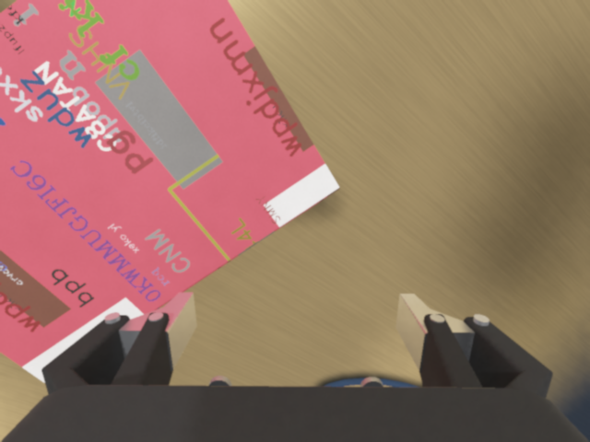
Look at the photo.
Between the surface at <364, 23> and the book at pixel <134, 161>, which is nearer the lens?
The book at pixel <134, 161>

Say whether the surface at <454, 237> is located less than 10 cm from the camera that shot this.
No

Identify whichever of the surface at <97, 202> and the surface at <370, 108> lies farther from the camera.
The surface at <370, 108>

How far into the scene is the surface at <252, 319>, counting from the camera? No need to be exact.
20 cm

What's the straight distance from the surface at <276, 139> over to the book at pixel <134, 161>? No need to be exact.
7 cm

